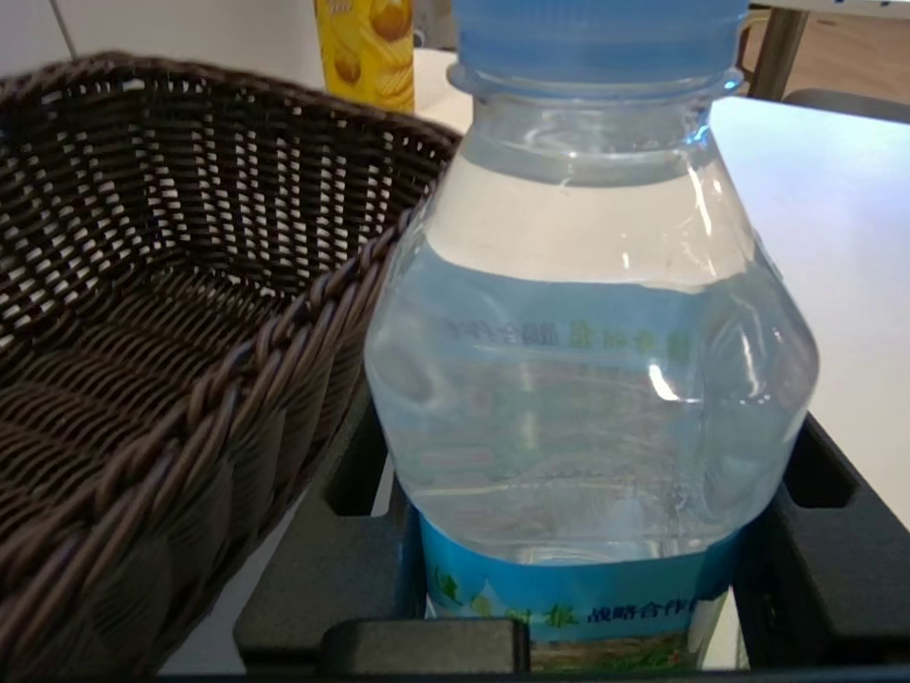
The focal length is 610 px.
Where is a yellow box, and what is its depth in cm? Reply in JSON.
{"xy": [366, 41], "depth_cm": 45.8}
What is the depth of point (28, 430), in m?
0.244
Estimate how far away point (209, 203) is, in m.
0.312
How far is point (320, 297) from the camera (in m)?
0.171
